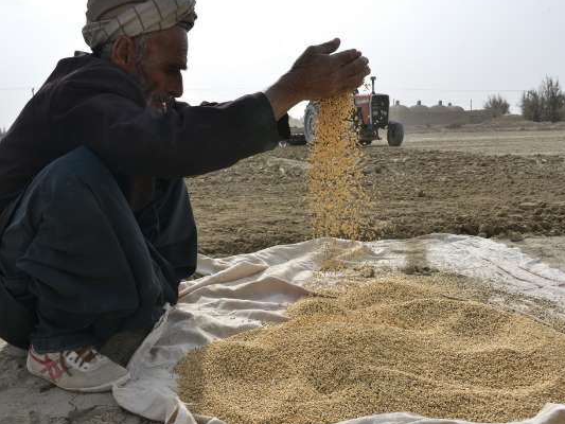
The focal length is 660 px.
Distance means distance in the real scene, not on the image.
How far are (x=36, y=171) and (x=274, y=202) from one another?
3.58 meters

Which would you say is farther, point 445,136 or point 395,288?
point 445,136

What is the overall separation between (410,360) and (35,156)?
4.34 feet

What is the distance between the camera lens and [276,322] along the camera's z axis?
97.6 inches

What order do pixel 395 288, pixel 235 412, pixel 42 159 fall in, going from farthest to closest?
pixel 395 288, pixel 42 159, pixel 235 412

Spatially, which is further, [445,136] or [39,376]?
[445,136]

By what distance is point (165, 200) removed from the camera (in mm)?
2523

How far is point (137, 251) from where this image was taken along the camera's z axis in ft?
6.41

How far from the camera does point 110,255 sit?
188 centimetres

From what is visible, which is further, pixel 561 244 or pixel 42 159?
pixel 561 244

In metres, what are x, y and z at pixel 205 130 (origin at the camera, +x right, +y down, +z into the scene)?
(-0.22, -0.23, 1.86)

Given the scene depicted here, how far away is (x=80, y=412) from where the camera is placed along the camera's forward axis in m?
1.82

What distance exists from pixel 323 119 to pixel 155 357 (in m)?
1.17

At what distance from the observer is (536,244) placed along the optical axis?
3.62m

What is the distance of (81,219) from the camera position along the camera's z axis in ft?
6.02

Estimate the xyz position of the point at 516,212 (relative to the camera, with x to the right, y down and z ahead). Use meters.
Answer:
(1.58, 0.00, 4.42)

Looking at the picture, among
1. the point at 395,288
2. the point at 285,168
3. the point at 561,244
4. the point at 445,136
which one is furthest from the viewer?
the point at 445,136

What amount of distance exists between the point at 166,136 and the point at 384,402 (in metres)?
0.94

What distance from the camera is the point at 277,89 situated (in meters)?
2.01

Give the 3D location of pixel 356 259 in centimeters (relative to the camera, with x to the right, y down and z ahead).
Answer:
(38, 24, 338)

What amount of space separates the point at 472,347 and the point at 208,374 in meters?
0.86

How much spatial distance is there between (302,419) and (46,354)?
0.80 m

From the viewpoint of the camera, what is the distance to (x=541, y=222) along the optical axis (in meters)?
4.03
